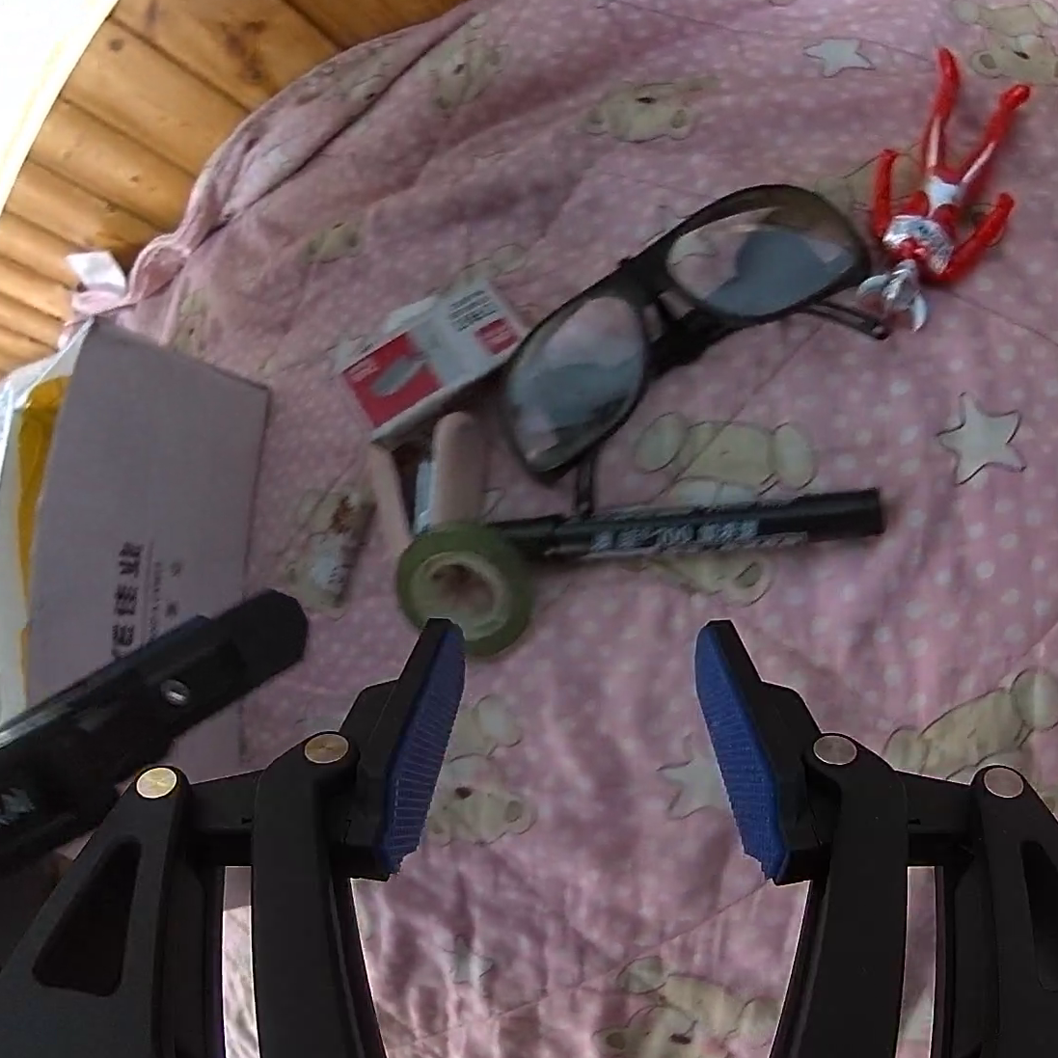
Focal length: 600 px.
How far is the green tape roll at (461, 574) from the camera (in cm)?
20.0
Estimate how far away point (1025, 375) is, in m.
0.140
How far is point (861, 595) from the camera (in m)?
0.153
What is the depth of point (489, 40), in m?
0.245
